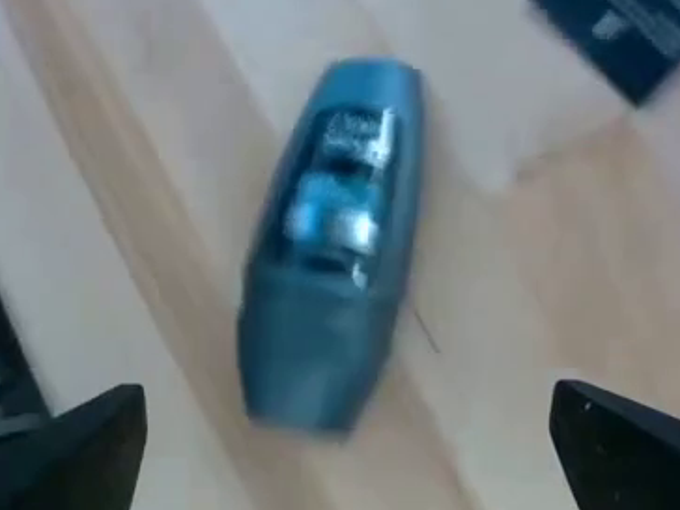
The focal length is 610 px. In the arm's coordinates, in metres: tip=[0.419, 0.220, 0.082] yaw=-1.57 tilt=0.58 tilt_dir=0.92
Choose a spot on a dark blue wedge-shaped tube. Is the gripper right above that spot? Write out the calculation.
Dark blue wedge-shaped tube: at (331, 251)
Spot straight below the gripper: (470, 370)
Error right in the picture: about -0.027 m
Error up in the picture: about 0.034 m
Picture right, in the arm's axes = (cos(yaw), sin(yaw)) = (cos(-1.57), sin(-1.57)) = (0.001, -1.000)
Picture up, in the arm's axes = (-sin(yaw), cos(yaw)) = (1.000, 0.001)
Move = error right * picture right + error up * picture up = -0.027 * (0.001, -1.000) + 0.034 * (1.000, 0.001) = (0.034, 0.027) m
Target = tip + move = (0.419, 0.220) + (0.034, 0.027) = (0.453, 0.247) m
Distance to move = sqrt(0.034^2 + 0.027^2) = 0.043 m
Lined up (within 0.02 m)? 0.043 >= 0.02, so no
